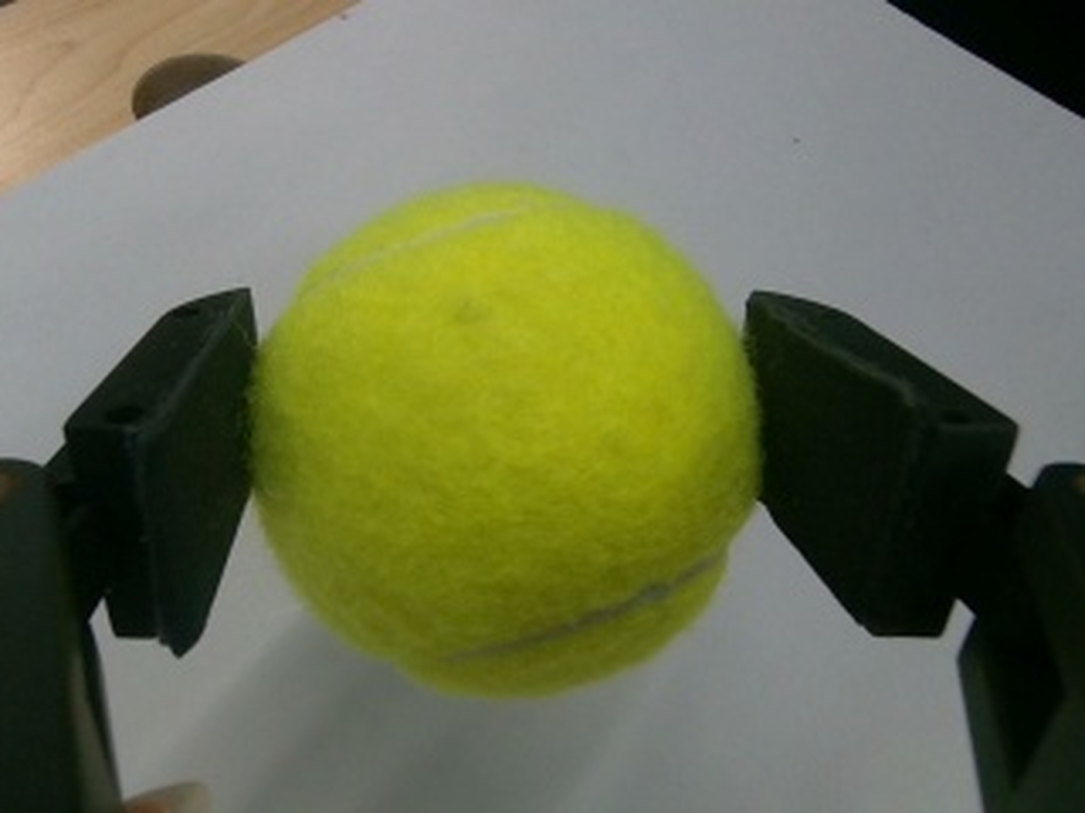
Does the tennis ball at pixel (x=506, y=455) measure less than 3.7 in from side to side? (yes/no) Yes
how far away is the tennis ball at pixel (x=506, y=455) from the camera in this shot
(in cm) 8.5
